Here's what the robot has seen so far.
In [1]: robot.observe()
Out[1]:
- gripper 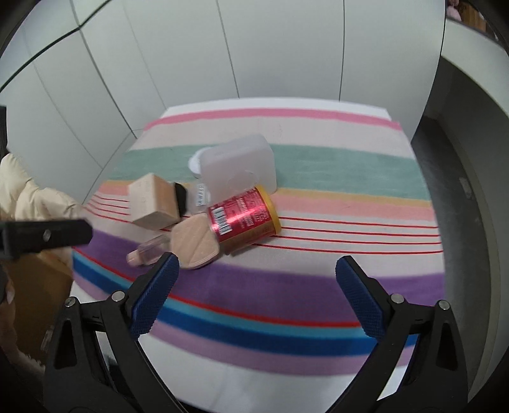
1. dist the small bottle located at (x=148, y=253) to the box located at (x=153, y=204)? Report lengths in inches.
2.5 inches
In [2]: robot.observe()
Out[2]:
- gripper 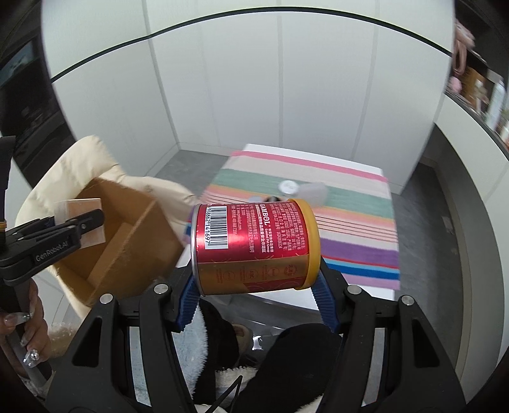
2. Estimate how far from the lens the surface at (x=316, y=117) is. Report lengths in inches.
41.2 inches
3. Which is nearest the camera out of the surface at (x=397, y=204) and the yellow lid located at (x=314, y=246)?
The yellow lid located at (x=314, y=246)
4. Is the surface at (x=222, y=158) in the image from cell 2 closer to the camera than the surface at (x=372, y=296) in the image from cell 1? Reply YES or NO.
NO
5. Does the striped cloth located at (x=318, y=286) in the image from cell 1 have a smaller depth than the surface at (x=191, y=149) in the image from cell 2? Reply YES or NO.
YES
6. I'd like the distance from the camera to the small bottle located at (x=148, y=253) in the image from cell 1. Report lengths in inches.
8.4 inches
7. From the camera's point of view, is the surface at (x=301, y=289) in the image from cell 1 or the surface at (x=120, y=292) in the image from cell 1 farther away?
The surface at (x=301, y=289) in the image from cell 1
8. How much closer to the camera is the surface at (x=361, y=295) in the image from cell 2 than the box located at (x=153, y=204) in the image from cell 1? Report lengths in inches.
5.3 inches
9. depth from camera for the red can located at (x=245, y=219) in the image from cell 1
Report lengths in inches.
7.3 inches
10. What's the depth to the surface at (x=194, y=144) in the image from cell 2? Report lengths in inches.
59.7 inches
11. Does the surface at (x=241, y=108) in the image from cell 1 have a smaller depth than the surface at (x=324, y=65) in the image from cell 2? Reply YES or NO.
YES
